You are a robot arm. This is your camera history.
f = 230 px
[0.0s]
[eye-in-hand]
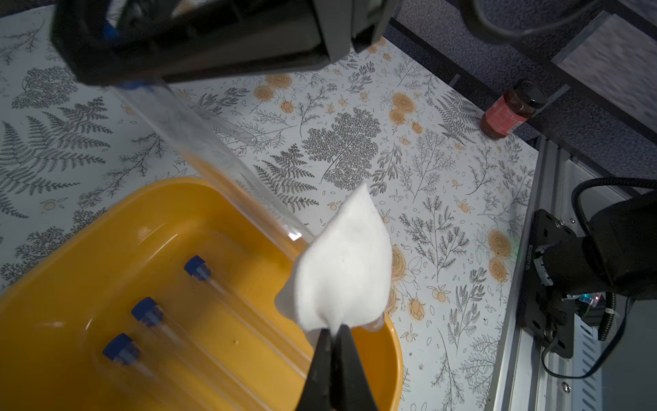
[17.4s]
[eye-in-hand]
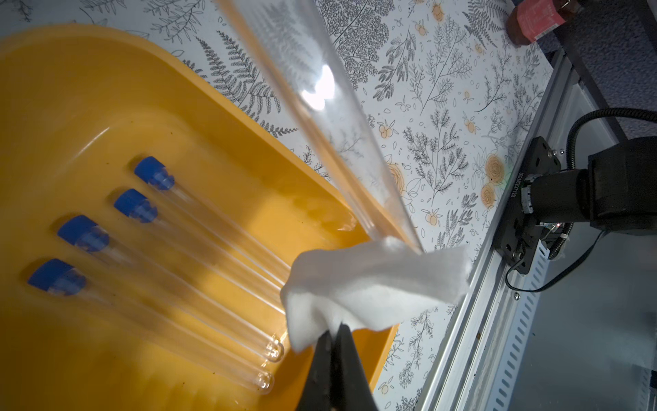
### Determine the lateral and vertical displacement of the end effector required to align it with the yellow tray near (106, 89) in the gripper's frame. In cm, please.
13.2 left, 8.3 up

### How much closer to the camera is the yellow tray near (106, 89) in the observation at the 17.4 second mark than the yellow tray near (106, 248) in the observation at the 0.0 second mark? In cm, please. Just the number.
3.6

